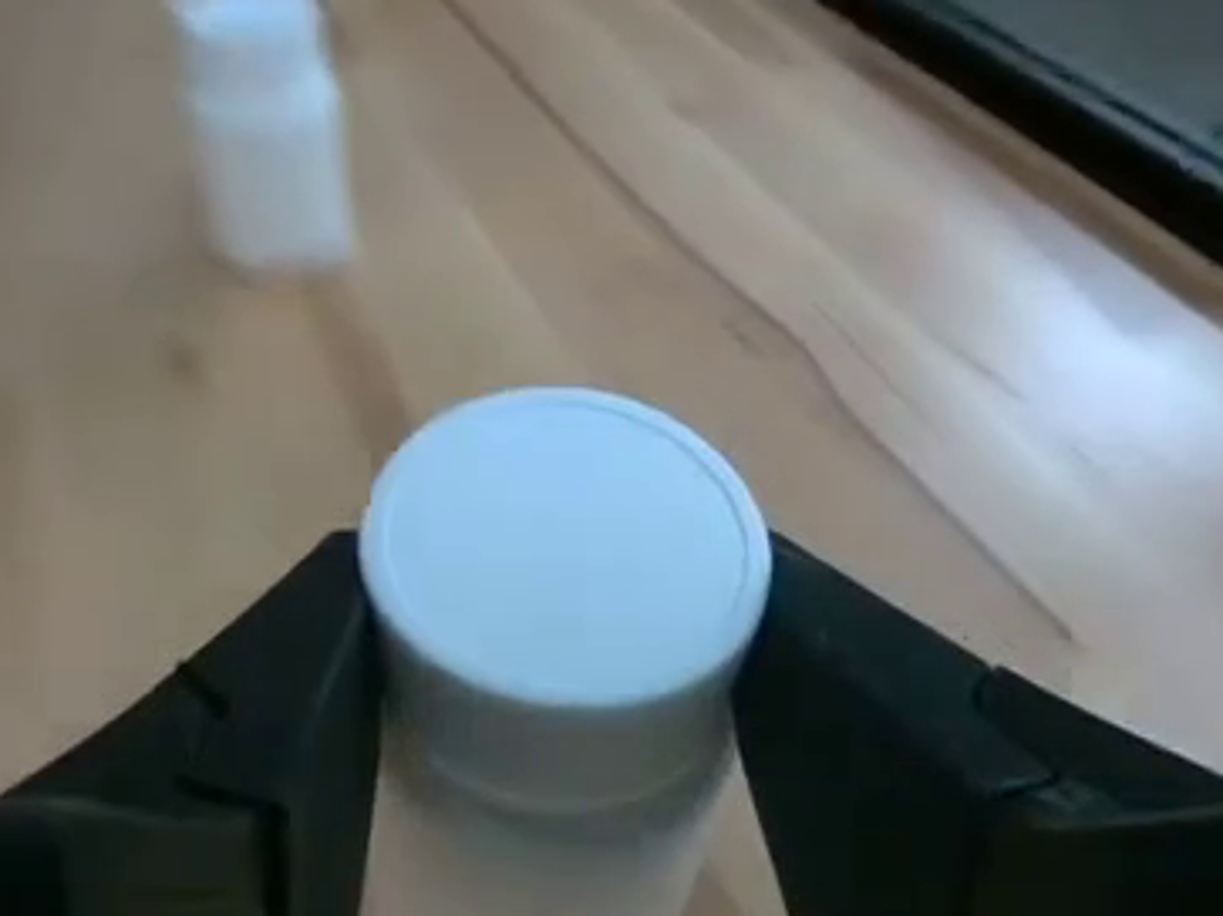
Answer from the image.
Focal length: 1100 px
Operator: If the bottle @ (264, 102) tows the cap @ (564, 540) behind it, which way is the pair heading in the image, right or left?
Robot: Left.
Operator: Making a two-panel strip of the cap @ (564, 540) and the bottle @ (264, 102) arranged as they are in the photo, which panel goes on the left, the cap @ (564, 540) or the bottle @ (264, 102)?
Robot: The bottle.
